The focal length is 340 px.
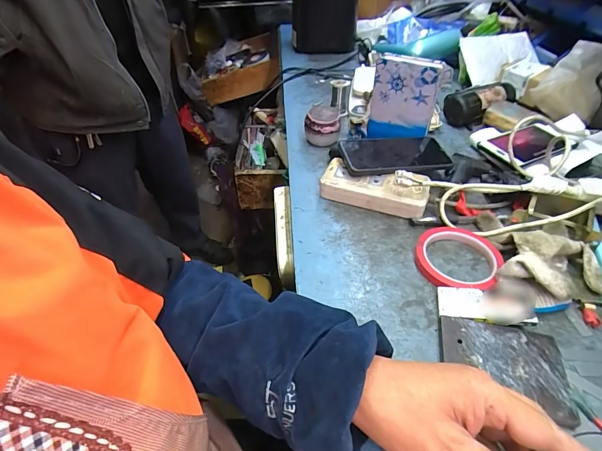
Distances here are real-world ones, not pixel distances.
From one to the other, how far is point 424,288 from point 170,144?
2.809 ft

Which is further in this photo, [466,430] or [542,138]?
[542,138]

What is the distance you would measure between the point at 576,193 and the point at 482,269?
6.53 inches

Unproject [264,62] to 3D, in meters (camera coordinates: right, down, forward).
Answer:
(-0.135, -0.607, 1.284)

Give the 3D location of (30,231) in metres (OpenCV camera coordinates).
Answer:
(-0.133, 0.003, 0.169)

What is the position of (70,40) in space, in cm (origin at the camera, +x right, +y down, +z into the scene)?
(-42.7, -34.3, 63.9)

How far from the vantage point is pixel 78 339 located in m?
0.16

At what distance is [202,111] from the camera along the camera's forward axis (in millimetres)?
2010

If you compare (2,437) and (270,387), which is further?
(270,387)

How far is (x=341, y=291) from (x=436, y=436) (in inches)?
7.51

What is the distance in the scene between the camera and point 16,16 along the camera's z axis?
1.975ft

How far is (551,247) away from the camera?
0.39m

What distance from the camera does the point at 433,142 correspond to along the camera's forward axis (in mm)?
636

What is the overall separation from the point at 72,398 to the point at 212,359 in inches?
5.14

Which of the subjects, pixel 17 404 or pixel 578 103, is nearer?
pixel 17 404

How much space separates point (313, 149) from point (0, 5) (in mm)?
592

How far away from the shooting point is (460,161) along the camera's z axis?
523 mm

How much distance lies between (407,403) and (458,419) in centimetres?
3.2

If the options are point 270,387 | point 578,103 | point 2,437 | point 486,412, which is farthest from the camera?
point 578,103

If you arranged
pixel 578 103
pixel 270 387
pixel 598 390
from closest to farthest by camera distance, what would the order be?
pixel 270 387, pixel 598 390, pixel 578 103

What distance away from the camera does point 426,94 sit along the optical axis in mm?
518

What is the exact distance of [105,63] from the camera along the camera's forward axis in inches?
27.64

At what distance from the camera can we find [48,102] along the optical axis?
2.397 feet
